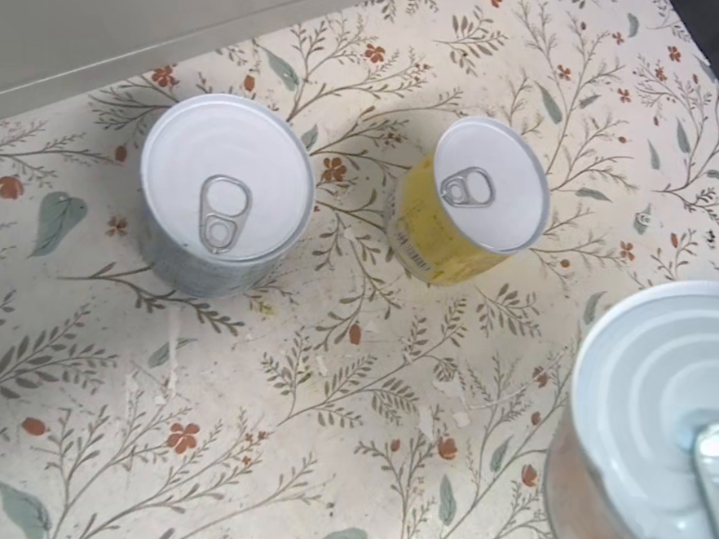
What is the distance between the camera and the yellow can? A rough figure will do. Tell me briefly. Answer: Relative to the camera, the yellow can sits at a depth of 29 cm.
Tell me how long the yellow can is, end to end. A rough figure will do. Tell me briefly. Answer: The real-world length of the yellow can comes to approximately 10 cm.
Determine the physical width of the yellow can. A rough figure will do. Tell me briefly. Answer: To fit around the yellow can, the fingers should spread 7 cm.
